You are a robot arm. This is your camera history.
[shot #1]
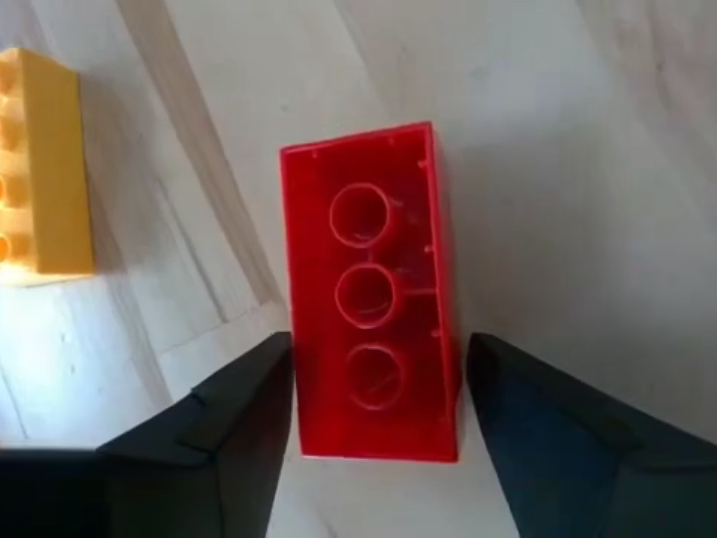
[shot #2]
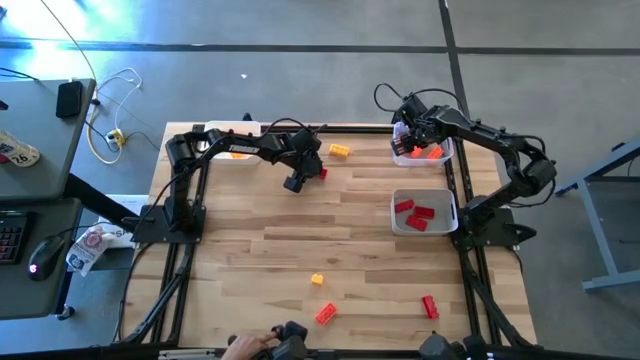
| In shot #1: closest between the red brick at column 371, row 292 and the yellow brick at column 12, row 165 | red brick |
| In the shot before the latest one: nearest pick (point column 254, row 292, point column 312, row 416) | point column 312, row 416 |
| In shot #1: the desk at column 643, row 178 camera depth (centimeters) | 9.9 |
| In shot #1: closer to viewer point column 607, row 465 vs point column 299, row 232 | point column 607, row 465 |
